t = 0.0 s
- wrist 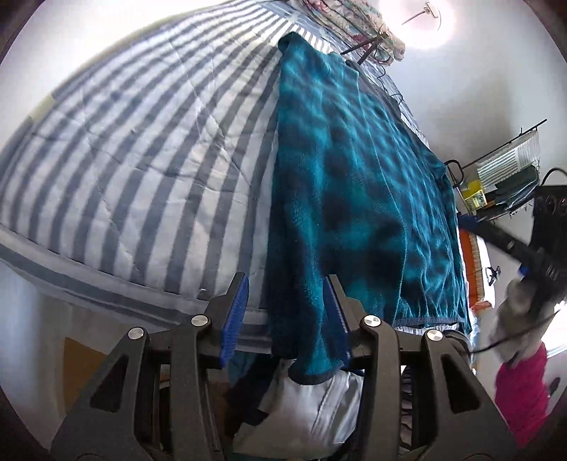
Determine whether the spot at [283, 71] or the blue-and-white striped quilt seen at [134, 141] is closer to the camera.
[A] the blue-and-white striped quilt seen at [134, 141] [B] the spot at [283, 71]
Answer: A
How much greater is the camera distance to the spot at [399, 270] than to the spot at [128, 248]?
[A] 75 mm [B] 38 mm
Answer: A
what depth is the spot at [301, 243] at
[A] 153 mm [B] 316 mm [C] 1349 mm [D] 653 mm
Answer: A
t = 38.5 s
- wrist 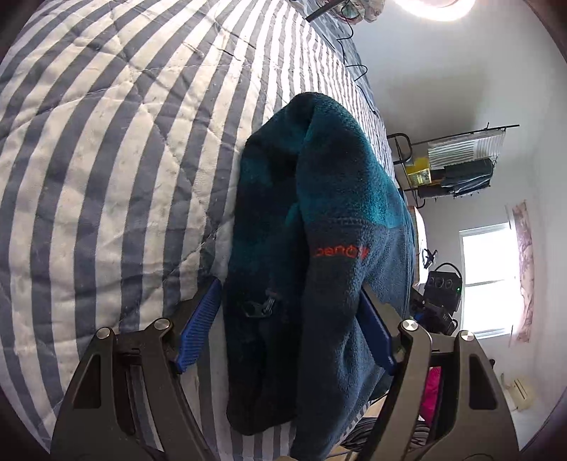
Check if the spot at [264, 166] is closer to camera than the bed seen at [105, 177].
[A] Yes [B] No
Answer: B
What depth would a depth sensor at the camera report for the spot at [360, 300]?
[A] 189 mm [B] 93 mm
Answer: B
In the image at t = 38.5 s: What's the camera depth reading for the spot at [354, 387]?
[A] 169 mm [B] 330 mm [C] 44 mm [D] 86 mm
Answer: D
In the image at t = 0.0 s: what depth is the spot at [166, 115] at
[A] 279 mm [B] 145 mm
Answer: B
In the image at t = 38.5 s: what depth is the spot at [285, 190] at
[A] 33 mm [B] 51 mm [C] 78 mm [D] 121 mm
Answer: D
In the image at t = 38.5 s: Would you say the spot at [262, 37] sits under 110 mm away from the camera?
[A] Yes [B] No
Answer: B
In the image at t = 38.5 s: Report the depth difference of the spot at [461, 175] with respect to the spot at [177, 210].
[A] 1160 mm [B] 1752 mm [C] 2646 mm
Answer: B
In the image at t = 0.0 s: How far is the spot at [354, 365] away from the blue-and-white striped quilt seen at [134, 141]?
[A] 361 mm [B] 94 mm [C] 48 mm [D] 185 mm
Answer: D
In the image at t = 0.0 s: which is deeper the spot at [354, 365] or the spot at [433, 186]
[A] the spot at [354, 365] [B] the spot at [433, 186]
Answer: B
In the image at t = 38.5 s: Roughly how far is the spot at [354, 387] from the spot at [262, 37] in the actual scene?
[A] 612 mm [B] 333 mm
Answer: B
